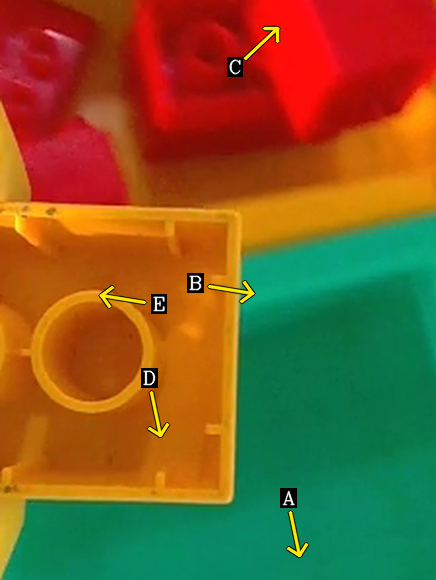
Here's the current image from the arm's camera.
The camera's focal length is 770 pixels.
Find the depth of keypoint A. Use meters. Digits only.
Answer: 0.221
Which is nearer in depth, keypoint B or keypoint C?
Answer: keypoint B
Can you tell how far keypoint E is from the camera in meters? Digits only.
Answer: 0.082
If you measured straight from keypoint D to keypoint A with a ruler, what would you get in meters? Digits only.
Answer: 0.153
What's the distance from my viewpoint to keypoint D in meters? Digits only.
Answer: 0.084
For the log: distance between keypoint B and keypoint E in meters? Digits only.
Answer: 0.074
